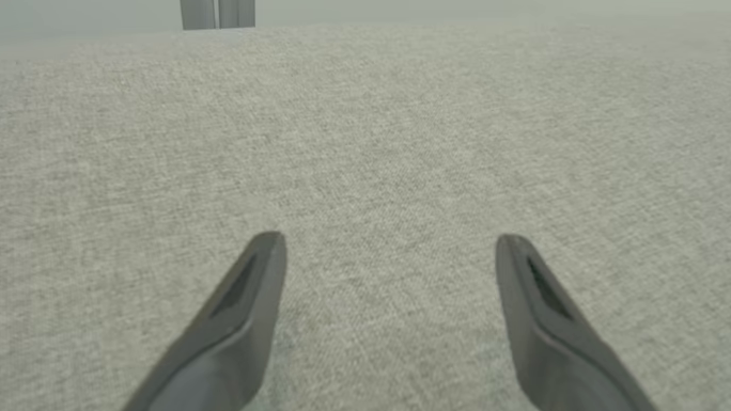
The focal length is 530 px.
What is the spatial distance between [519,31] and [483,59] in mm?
69

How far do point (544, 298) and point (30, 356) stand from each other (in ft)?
0.323

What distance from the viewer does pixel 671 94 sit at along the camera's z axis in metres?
0.244

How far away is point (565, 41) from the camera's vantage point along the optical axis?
11.87 inches

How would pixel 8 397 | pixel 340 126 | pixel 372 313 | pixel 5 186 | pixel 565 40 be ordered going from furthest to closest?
pixel 565 40 → pixel 340 126 → pixel 5 186 → pixel 372 313 → pixel 8 397

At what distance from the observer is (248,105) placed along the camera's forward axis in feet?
0.628

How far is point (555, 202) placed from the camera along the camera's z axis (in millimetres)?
161

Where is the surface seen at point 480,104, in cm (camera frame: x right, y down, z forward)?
(4.7, -4.1, 21.0)

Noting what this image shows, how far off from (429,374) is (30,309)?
8.6cm

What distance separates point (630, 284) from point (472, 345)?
52mm

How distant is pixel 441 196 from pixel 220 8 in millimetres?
484

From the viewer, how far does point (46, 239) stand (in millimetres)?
127

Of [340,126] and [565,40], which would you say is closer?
[340,126]

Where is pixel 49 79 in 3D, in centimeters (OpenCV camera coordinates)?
(-11.6, -4.7, 19.3)

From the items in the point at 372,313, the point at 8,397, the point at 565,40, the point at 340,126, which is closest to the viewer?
the point at 8,397

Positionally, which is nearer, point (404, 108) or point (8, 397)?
point (8, 397)

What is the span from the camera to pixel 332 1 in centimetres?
59.8

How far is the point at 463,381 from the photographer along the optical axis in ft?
0.354

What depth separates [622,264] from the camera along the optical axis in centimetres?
14.3

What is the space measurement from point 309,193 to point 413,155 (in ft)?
0.134

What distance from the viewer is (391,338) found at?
0.374ft

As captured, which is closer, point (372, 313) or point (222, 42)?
point (372, 313)

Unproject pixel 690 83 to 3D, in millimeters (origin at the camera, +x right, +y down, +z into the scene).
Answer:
(165, -62, 260)
